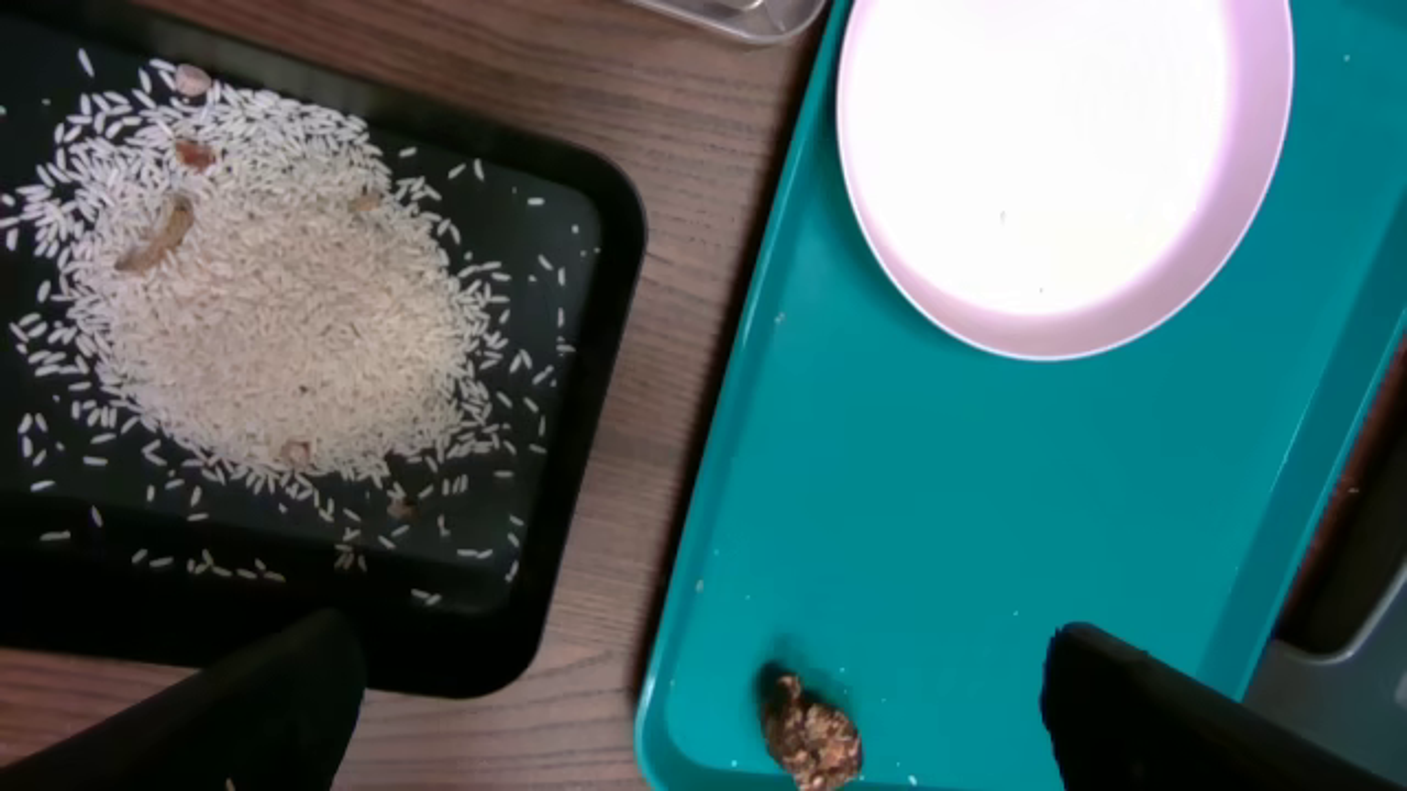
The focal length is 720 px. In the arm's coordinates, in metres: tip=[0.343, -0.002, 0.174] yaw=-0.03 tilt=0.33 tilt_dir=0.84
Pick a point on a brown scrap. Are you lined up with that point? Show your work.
Brown scrap: pixel (139, 260)
Where the gripper would land: (604, 402)
Error right in the picture ≈ -0.143 m
Error up in the picture ≈ 0.048 m
Picture right, in the arm's axes = (cos(yaw), sin(yaw)) = (cos(-0.03), sin(-0.03)) = (1.000, -0.030)
Picture up, in the arm's axes = (-sin(yaw), cos(yaw)) = (0.030, 1.000)
Move = error right × picture right + error up × picture up = -0.143 × (1.000, -0.030) + 0.048 × (0.030, 1.000) = (-0.142, 0.052) m
Goal = tip + move = (0.343, -0.002) + (-0.142, 0.052) = (0.201, 0.050) m
Distance to move = √((-0.142)² + 0.052²) = 0.151 m
Lined up (within 0.02 m)? 0.151 ≥ 0.02, so no
